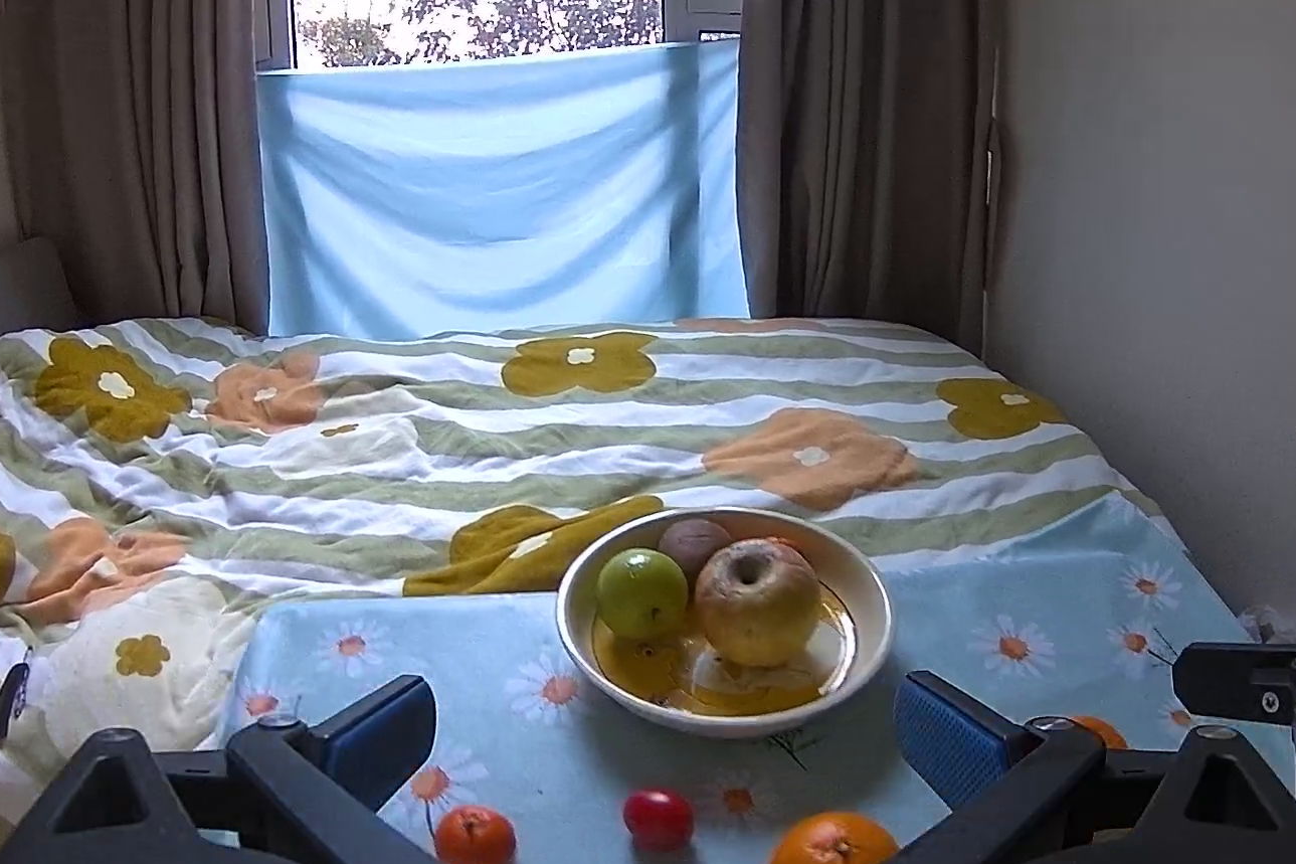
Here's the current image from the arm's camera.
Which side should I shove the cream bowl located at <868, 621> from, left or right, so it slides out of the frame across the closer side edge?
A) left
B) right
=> A
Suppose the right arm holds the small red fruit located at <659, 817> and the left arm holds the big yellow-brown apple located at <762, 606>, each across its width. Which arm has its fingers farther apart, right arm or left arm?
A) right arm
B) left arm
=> B
